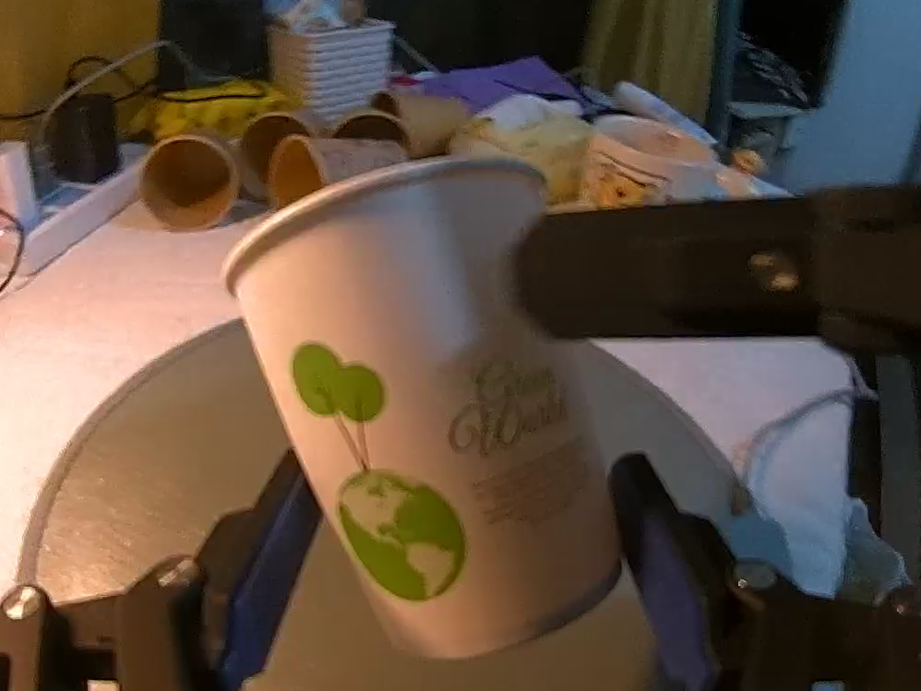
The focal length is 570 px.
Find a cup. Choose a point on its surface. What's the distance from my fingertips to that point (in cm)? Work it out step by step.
Where the fingertips would meet: at (462, 469), depth ≈ 13.1 cm
Cup: at (436, 422), depth ≈ 8.6 cm
Ahead = object depth - fingertip depth = 8.6 - 13.1 = -4.5 cm
Right of the fingertips ≈ -0.4 cm
Down from the fingertips ≈ -1.9 cm
Total distance = √(ahead² + right² + down²) = √((-4.5)² + (-0.4)² + (-1.9)²) = 4.9 cm
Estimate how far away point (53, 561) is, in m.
0.16
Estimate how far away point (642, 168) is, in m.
0.37
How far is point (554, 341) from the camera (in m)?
0.10
